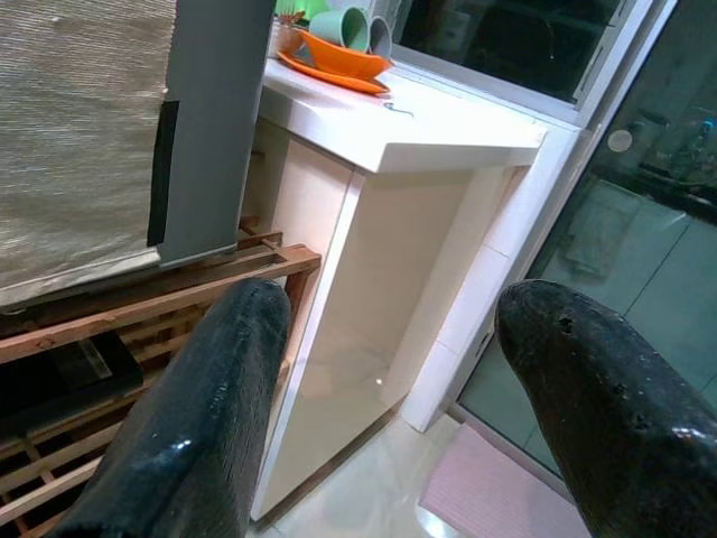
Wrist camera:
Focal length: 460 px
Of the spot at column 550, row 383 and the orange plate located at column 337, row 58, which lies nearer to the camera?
the spot at column 550, row 383
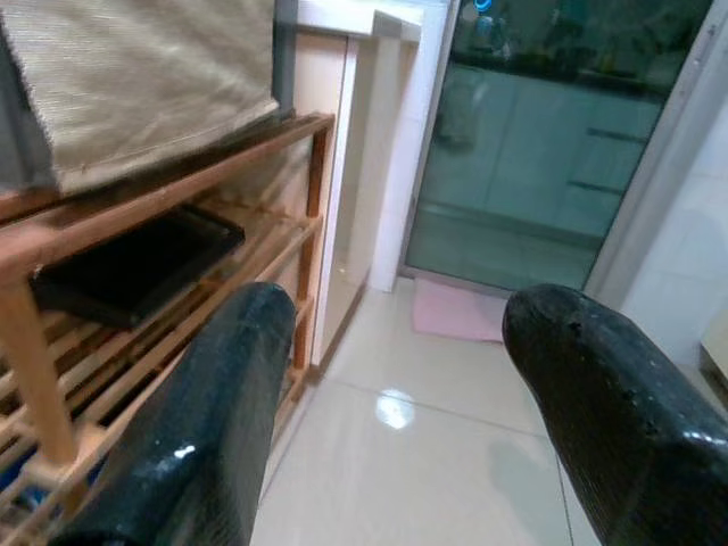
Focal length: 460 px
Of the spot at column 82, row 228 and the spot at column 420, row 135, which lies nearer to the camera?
the spot at column 82, row 228
